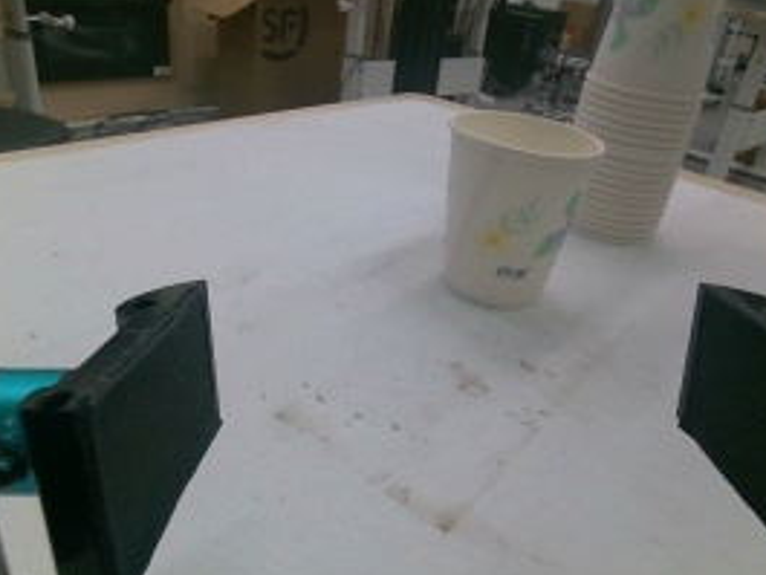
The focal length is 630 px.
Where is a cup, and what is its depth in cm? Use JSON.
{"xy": [521, 160], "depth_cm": 26.2}
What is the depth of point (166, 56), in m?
2.536
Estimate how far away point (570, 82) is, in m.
3.592
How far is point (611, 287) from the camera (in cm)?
34.6
